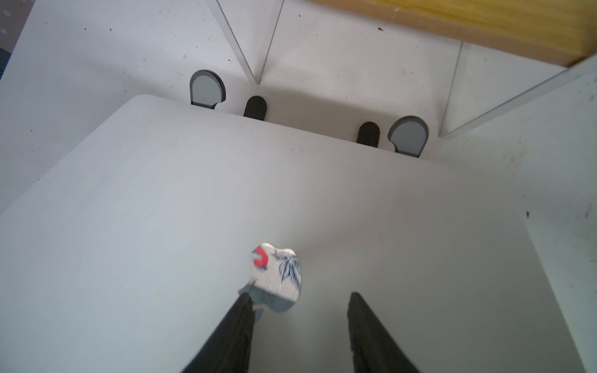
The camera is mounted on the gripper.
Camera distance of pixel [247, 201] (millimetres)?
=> Pixel [247, 201] sits 131 mm from the camera.
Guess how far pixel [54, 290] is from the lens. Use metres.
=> From where the picture was taken, pixel [54, 290] is about 0.102 m away.
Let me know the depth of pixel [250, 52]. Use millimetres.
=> In this image, the depth of pixel [250, 52] is roughly 315 mm.
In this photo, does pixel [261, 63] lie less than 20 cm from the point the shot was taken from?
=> no
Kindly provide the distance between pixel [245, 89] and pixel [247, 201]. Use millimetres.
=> The estimated distance from pixel [247, 201] to pixel [245, 89] is 234 mm.
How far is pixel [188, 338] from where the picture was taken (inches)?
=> Along the camera's viewing axis, pixel [188, 338] is 3.8 in out.
